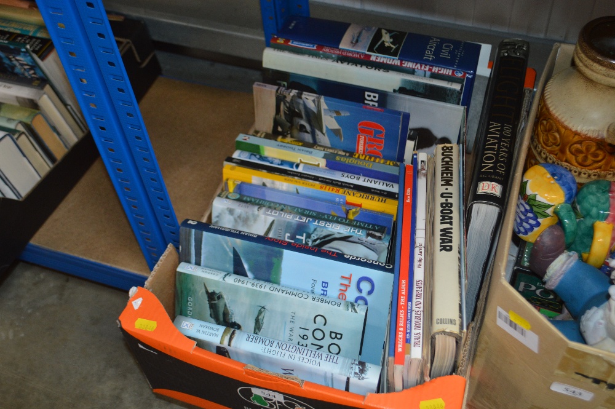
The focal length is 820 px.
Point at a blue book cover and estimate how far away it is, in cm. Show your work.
Position in the image: (296, 271)
Edge pixels: (179, 229), (390, 306)
Span in the image = sqrt((390 - 179)^2 + (306 - 229)^2) = 225 px
Actual span: about 25.4 cm
Distance from the camera = focal length * actual span / span in the image = 820 * 25.4 / 225 = 92.6 cm
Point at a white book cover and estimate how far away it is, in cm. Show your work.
Position in the image: (283, 356)
Edge pixels: (176, 326), (377, 384)
Span in the image = sqrt((377 - 176)^2 + (384 - 326)^2) = 209 px
Actual span: about 22.9 cm
Distance from the camera = focal length * actual span / span in the image = 820 * 22.9 / 209 = 89.8 cm
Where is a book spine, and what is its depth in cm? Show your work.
Position in the image: (404, 275)
Edge pixels: (398, 389), (409, 164)
Span in the image = sqrt((409 - 398)^2 + (389 - 164)^2) = 225 px
Actual span: about 24.7 cm
Distance from the camera = focal length * actual span / span in the image = 820 * 24.7 / 225 = 90.0 cm
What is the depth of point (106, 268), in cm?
114.1
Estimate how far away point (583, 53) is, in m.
0.835
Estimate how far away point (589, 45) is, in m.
0.830
